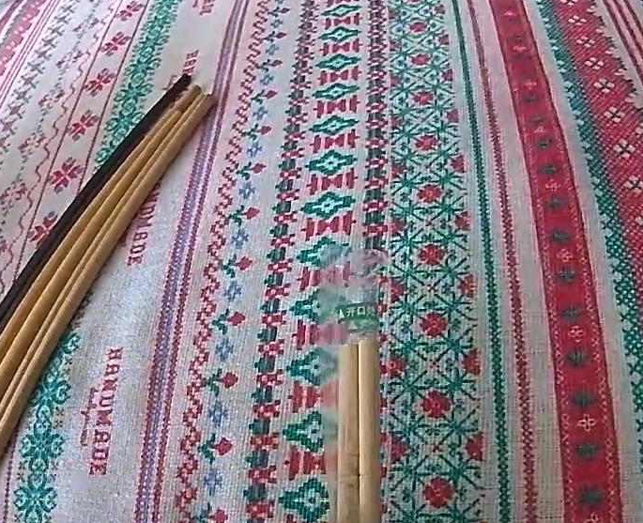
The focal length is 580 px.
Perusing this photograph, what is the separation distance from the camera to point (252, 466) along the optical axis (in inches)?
5.59

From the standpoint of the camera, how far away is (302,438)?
5.64 inches

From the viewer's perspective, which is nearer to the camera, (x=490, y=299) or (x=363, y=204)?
(x=490, y=299)

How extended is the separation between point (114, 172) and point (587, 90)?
17.4cm

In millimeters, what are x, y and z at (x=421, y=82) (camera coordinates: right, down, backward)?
(35, -66, -201)

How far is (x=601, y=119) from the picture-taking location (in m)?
0.172

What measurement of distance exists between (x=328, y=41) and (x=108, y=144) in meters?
0.098

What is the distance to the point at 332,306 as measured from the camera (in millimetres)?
159

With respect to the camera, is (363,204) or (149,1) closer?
(363,204)

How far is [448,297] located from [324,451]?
5.3 cm

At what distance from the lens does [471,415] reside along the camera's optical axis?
0.441 feet

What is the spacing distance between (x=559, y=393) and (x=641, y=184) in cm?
7.4

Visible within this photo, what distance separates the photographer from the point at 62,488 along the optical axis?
0.154 meters

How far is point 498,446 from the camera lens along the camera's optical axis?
0.422 feet

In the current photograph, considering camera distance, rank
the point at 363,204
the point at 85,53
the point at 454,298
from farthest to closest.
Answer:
1. the point at 85,53
2. the point at 363,204
3. the point at 454,298

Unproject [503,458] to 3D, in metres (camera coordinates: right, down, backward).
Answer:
(0.043, 0.046, -0.127)

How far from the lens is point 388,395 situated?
0.467ft

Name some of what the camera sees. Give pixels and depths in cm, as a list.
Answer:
- loose chopsticks (57, 262): 19.6 cm
